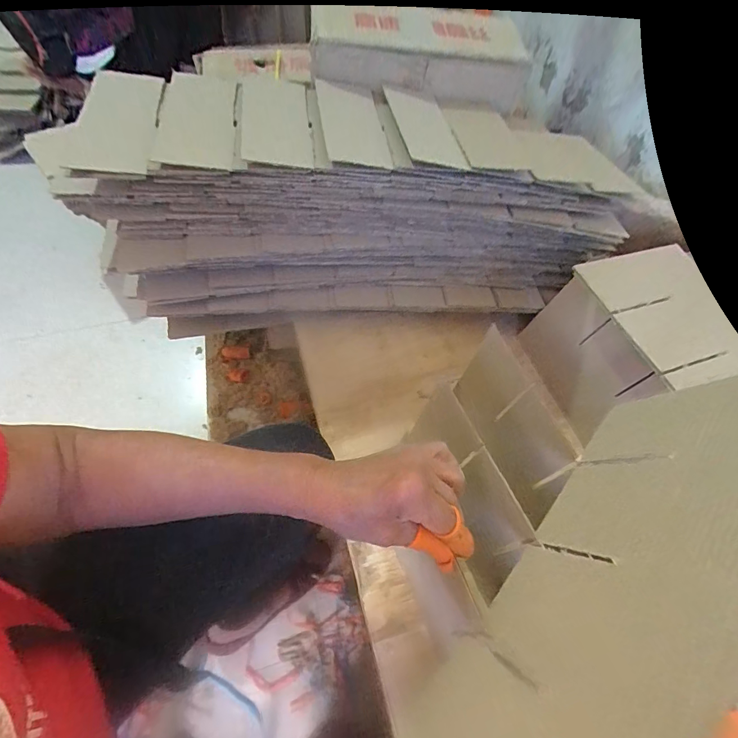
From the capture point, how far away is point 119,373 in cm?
94.6

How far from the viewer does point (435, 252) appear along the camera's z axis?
0.530 meters

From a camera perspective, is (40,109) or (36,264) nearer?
(40,109)

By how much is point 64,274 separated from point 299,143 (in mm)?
866

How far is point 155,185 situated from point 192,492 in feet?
1.062

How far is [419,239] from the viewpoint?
19.88 inches

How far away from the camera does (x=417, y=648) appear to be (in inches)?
16.07

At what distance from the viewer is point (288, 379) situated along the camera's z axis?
0.655m

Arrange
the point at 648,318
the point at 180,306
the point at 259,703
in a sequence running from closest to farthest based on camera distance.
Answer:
the point at 648,318 < the point at 180,306 < the point at 259,703

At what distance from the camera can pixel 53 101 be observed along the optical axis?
31.58 inches

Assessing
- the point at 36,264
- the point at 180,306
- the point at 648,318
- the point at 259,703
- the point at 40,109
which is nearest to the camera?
the point at 648,318

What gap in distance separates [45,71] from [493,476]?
104.7 centimetres

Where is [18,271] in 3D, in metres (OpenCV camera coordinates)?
(-0.900, -0.251, 1.012)

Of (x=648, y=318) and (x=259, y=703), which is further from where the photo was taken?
(x=259, y=703)

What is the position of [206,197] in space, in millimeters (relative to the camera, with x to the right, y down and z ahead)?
(-179, -189, 433)

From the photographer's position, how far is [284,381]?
0.655 m

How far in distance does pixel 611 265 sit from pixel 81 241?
1.156 metres

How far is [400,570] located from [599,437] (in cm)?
25.7

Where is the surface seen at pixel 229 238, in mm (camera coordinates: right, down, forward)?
(-172, -161, 486)

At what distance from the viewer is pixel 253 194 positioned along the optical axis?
17.07 inches

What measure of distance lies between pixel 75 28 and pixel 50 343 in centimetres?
69.2

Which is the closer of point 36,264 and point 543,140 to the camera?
point 543,140

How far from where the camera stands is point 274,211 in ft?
1.501
